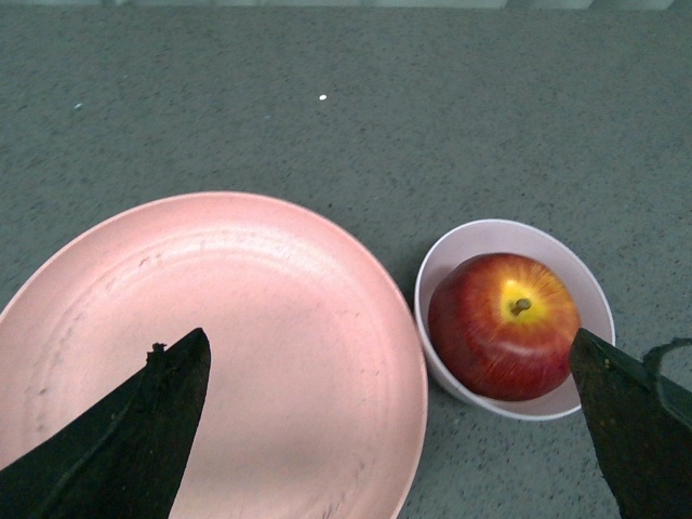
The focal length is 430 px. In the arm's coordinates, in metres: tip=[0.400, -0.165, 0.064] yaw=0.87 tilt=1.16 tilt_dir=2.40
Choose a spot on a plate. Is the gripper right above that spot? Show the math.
Plate: at (310, 431)
Where the gripper would land: (324, 474)
Offset right in the picture ≈ -0.009 m
Offset up in the picture ≈ 0.020 m
Picture right, in the arm's axes = (cos(yaw), sin(yaw)) = (cos(0.87), sin(0.87)) = (0.645, 0.764)
Picture up, in the arm's axes = (-sin(yaw), cos(yaw)) = (-0.764, 0.645)
Move = offset right × picture right + offset up × picture up = -0.009 × (0.645, 0.764) + 0.020 × (-0.764, 0.645) = (-0.021, 0.006) m
New position = tip + move = (0.400, -0.165) + (-0.021, 0.006) = (0.379, -0.159) m
Distance to move = √((-0.021)² + 0.006²) = 0.022 m
Lined up (within 0.02 m)? 0.022 ≥ 0.02, so no
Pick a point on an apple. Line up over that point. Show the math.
Apple: at (503, 316)
Where the gripper would land: (324, 474)
Offset right in the picture ≈ 0.080 m
Offset up in the picture ≈ 0.062 m
Picture right, in the arm's axes = (cos(yaw), sin(yaw)) = (cos(0.87), sin(0.87)) = (0.645, 0.764)
Picture up, in the arm's axes = (-sin(yaw), cos(yaw)) = (-0.764, 0.645)
Move = offset right × picture right + offset up × picture up = 0.080 × (0.645, 0.764) + 0.062 × (-0.764, 0.645) = (0.004, 0.101) m
New position = tip + move = (0.400, -0.165) + (0.004, 0.101) = (0.404, -0.064) m
Distance to move = √(0.004² + 0.101²) = 0.101 m
Lined up already (within 0.02 m)? 0.101 ≥ 0.02, so no
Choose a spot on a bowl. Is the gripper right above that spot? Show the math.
Bowl: at (481, 237)
Where the gripper would land: (324, 474)
Offset right in the picture ≈ 0.089 m
Offset up in the picture ≈ 0.132 m
Picture right, in the arm's axes = (cos(yaw), sin(yaw)) = (cos(0.87), sin(0.87)) = (0.645, 0.764)
Picture up, in the arm's axes = (-sin(yaw), cos(yaw)) = (-0.764, 0.645)
Move = offset right × picture right + offset up × picture up = 0.089 × (0.645, 0.764) + 0.132 × (-0.764, 0.645) = (-0.043, 0.153) m
New position = tip + move = (0.400, -0.165) + (-0.043, 0.153) = (0.357, -0.012) m
Distance to move = √((-0.043)² + 0.153²) = 0.159 m
Lined up (within 0.02 m)? 0.159 ≥ 0.02, so no
